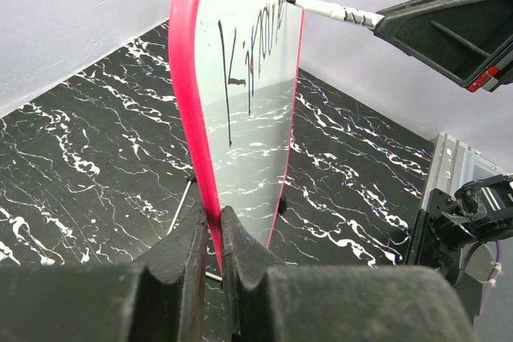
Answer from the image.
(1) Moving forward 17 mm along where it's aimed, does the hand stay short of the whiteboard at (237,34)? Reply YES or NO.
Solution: YES
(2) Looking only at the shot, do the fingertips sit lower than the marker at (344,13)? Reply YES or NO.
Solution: YES
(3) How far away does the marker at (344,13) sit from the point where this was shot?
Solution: 221 mm
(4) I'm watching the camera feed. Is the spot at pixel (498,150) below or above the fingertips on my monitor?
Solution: Above
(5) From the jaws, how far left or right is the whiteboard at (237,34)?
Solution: Right 10 mm
